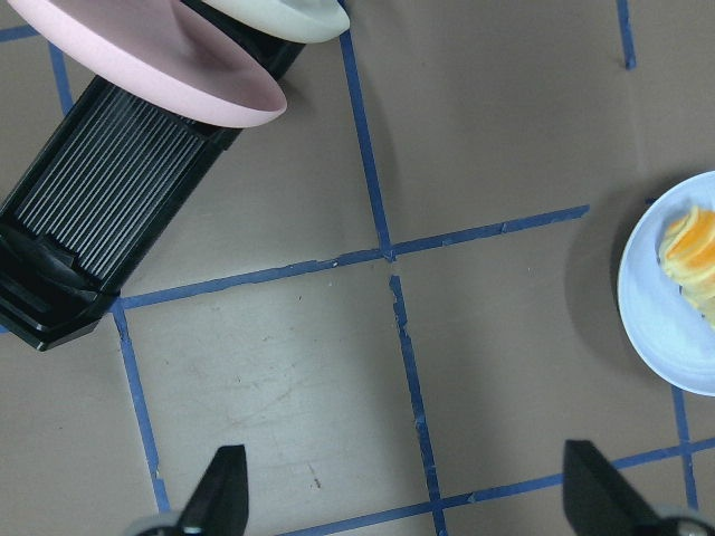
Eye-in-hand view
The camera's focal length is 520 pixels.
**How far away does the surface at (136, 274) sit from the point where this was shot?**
0.446 metres, roughly.

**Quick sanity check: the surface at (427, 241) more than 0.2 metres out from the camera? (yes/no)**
Yes

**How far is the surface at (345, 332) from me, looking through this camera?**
0.461 metres, roughly.

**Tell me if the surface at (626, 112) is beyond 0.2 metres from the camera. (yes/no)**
Yes

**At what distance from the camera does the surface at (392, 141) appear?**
Roughly 0.451 metres from the viewpoint.

